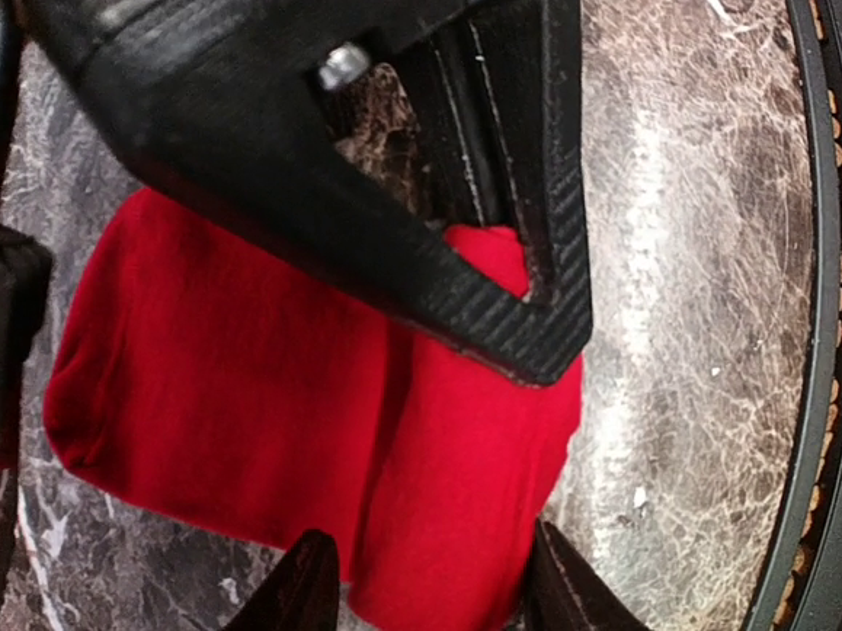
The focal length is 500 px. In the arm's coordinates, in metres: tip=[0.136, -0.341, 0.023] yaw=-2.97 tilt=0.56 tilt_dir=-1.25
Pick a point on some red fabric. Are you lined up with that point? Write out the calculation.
Red fabric: at (229, 394)
Going straight down, the gripper lands at: (429, 544)
Offset right in the image ≈ -0.047 m
Offset up in the image ≈ 0.029 m
Image right, in the arm's axes = (cos(yaw), sin(yaw)) = (cos(-2.97), sin(-2.97)) = (-0.985, -0.171)
Image up, in the arm's axes = (-sin(yaw), cos(yaw)) = (0.171, -0.985)
Move = offset right · image right + offset up · image up = -0.047 · (-0.985, -0.171) + 0.029 · (0.171, -0.985) = (0.051, -0.021) m
Target = tip + move = (0.136, -0.341) + (0.051, -0.021) = (0.187, -0.362) m
Length of the move = √(0.051² + (-0.021)²) = 0.055 m
Lined up (within 0.02 m)? 0.055 ≥ 0.02, so no
